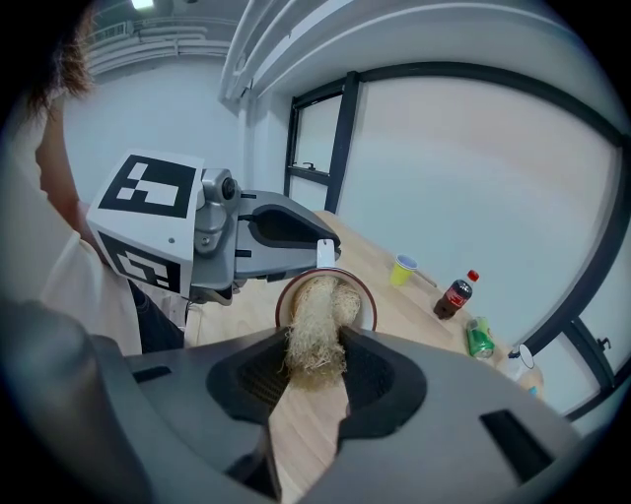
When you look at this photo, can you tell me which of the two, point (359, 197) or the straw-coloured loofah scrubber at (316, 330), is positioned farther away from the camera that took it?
point (359, 197)
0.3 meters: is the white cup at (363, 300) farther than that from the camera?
no
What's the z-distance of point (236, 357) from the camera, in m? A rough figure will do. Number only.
0.06
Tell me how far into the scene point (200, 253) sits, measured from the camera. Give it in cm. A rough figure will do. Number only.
9
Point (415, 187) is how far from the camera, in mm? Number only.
722
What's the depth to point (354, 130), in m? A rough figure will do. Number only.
0.92
